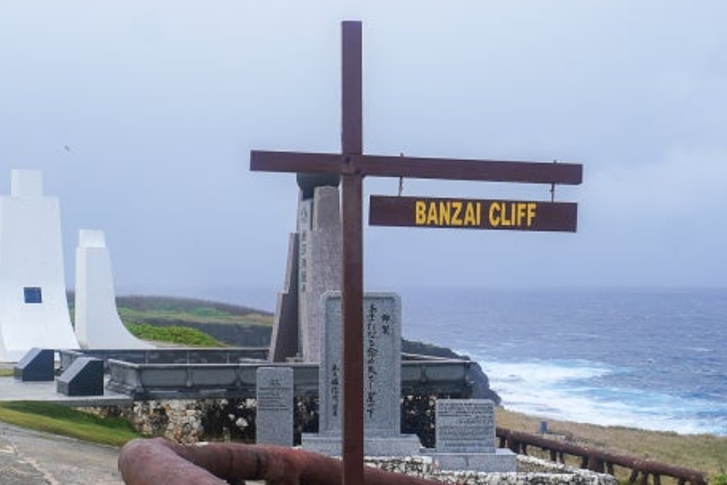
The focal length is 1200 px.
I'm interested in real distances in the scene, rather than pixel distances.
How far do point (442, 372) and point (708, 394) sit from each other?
51.4 metres

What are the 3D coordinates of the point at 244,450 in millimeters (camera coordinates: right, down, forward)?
(-574, 1001, 5950)

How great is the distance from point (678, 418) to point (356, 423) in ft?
166

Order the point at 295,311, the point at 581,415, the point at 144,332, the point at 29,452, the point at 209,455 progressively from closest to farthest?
the point at 209,455
the point at 29,452
the point at 295,311
the point at 144,332
the point at 581,415

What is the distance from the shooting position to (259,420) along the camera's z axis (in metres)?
16.0

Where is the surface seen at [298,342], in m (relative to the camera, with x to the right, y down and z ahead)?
(-1.10, 1.69, 20.81)

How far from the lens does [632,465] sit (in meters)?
18.2

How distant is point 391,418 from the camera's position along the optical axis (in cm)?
1551

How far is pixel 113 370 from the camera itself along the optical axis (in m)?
19.4

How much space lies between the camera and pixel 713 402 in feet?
205

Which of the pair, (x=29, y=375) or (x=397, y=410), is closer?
(x=397, y=410)

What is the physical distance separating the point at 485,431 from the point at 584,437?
60.6ft

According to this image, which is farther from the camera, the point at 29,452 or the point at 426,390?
the point at 426,390

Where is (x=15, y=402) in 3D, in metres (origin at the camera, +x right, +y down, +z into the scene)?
(-5.01, 2.29, 17.65)

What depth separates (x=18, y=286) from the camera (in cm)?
2783

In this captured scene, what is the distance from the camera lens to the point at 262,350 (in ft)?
77.3

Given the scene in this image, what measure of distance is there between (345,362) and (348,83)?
4.57ft

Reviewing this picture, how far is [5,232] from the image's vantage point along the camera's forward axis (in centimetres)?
2827

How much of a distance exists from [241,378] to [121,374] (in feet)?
6.63

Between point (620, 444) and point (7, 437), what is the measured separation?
22.4m

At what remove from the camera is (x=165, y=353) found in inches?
874

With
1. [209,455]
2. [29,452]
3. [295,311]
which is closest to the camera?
[209,455]

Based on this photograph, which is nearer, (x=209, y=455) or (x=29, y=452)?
(x=209, y=455)
